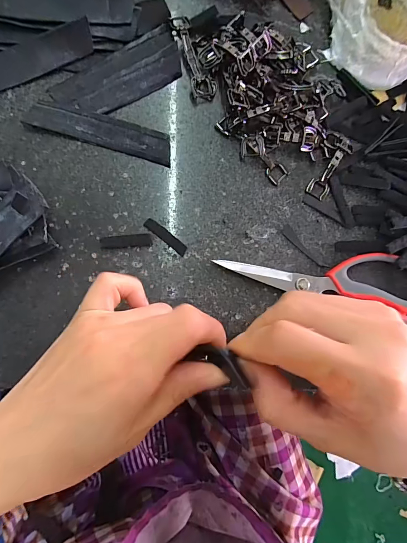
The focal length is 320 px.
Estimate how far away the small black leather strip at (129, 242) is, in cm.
25.6
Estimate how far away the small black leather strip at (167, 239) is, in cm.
26.1
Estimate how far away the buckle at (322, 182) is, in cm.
28.6
